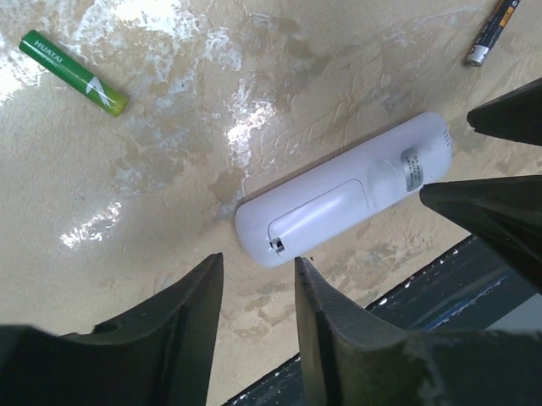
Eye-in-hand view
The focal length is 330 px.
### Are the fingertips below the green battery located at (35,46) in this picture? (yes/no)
yes

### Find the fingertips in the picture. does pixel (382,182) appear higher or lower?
higher

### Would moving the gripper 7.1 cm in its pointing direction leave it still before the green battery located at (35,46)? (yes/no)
no

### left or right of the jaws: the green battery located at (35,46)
left

